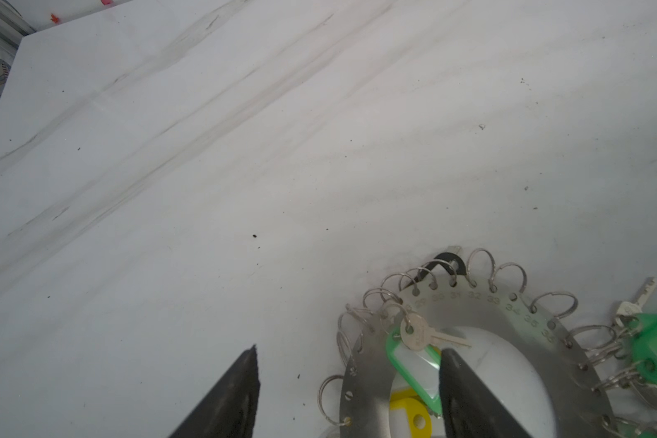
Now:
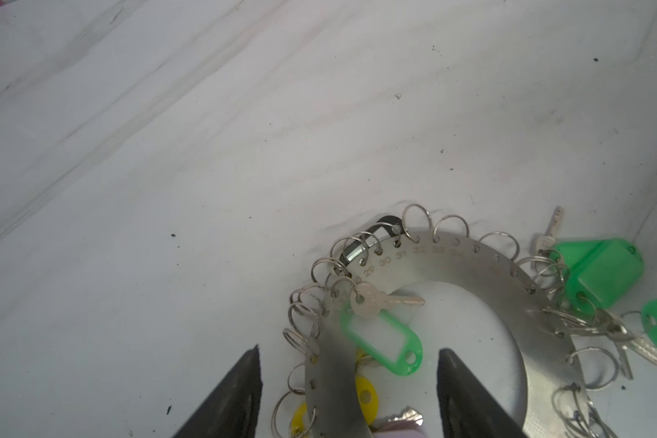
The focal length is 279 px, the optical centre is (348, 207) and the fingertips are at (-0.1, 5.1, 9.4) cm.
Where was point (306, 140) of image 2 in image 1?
[381, 162]
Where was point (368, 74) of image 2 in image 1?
[451, 100]
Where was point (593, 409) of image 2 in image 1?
out of view
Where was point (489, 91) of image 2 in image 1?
[580, 132]
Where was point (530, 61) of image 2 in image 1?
[628, 104]
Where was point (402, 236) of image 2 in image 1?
[459, 277]
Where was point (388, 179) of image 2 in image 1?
[467, 210]
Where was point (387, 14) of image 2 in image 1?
[475, 41]
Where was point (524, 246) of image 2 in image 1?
[599, 310]
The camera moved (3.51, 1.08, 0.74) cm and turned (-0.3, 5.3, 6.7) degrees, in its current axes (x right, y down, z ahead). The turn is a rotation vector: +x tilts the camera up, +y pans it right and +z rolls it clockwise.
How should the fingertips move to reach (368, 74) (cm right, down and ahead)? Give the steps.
Same point in image 1: (451, 100)
Lens distortion: small
Corrected for the turn = (451, 100) rotated by (0.3, -5.3, -6.7) degrees = (410, 92)
Disparity in x = 410 − 368 = 42 px
Pixels from centre = 410 − 348 = 62 px
Depth = (focal length × move right − pixels from centre × move ahead) ÷ disparity = (279 × 3.51 − 62 × 0.74) ÷ 42 = (979.29 − 45.88) ÷ 42 = 933.41 ÷ 42 = 22.2 cm
Right of the camera ≈ 1.5 cm
Down from the camera ≈ -9.9 cm
Offset = (right, down, depth) − fingertips = (1.5, -9.9, 22.2) − (-0.1, 5.1, 9.4) = (1.6, -15.0, 12.8) cm
Is that point where the fingertips would close? no
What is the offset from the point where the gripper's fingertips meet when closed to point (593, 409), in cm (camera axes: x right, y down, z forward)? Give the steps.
Same point in image 1: out of view, so can't triangulate
Estimated depth ≈ 13.8 cm
Right of the camera ≈ 12.1 cm
Down from the camera ≈ 9.4 cm
Offset = (right, down, depth) − fingertips = (12.1, 9.4, 13.8) − (-0.1, 5.1, 9.4) = (12.2, 4.3, 4.4) cm
Is that point where the fingertips would close? no
